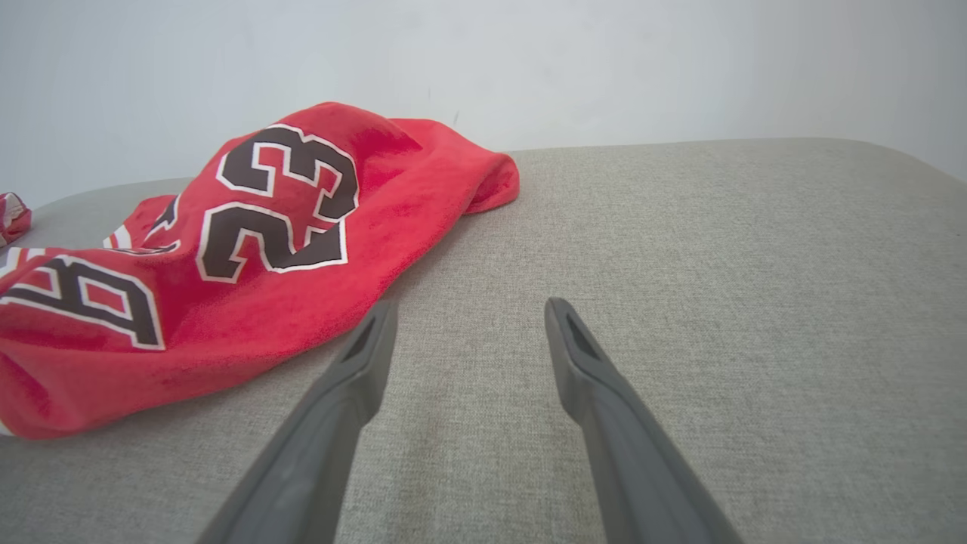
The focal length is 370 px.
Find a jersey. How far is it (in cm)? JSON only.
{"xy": [250, 248], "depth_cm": 17.5}
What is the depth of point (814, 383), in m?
0.144
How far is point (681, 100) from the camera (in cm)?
47.3
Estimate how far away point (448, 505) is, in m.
0.128
